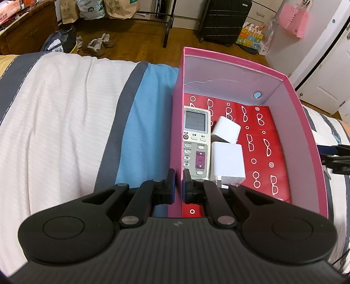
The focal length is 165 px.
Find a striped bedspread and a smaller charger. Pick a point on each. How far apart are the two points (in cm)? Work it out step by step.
Striped bedspread: at (65, 131), depth ≈ 23.6 cm
Smaller charger: at (226, 132), depth ≈ 23.9 cm
Difference across the image ≈ 26.7 cm
Depth difference = 23.9 - 23.6 = 0.3 cm
Straight-line distance = √(difference across the image² + depth difference²) = √(26.7² + 0.3²) = 26.7 cm
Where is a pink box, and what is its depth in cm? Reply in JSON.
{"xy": [306, 135], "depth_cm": 19.9}
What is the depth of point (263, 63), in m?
1.360
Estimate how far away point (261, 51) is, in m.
1.408
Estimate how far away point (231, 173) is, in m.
0.203
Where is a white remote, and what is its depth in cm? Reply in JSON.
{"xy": [195, 139], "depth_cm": 24.1}
